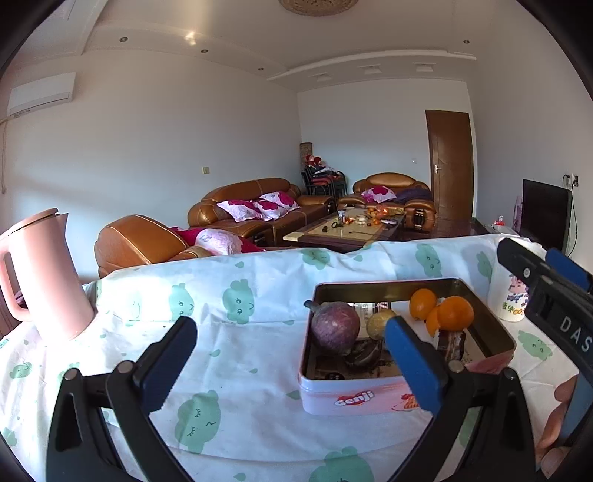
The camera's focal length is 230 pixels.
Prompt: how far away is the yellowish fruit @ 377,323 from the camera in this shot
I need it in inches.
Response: I'd say 8 inches.

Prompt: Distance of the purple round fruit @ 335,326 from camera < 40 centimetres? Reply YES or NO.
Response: YES

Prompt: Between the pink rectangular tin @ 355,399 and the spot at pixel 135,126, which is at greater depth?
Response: The spot at pixel 135,126, I'd say.

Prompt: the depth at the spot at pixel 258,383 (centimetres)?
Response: Looks like 19 centimetres.

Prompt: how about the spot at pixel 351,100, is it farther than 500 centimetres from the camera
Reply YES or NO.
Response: NO

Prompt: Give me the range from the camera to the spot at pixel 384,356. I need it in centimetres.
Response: Around 20 centimetres.

